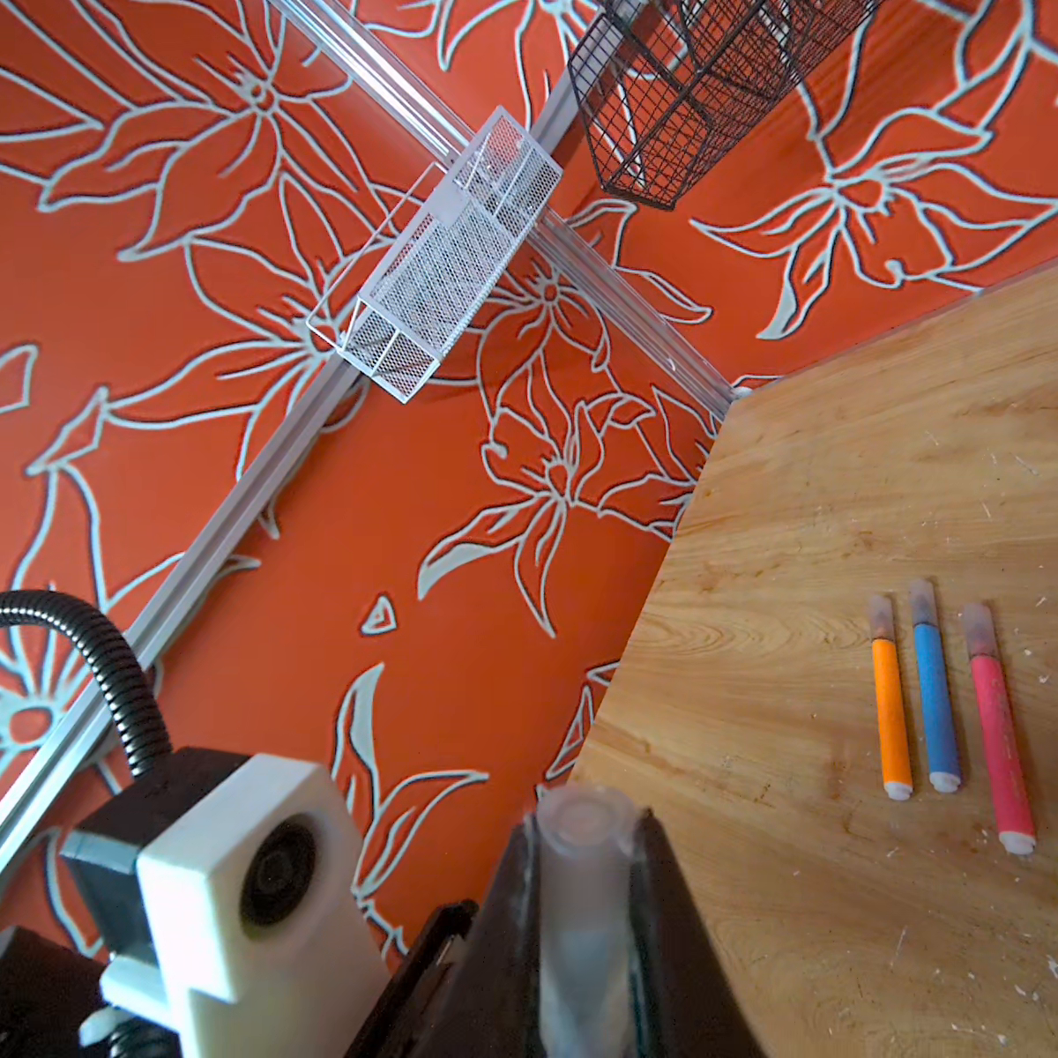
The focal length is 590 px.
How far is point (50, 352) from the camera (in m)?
0.520
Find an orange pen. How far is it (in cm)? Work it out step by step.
Location: (885, 663)
Edges: (880, 595), (899, 799)
Size in pixels = √((899 - 880)² + (799 - 595)²) = 205 px
Actual size ≈ 13.7 cm
Depth = focal length · actual size / size in pixels = 590 · 13.7 / 205 = 39.4 cm
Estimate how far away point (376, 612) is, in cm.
62.2
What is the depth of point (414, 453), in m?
0.661
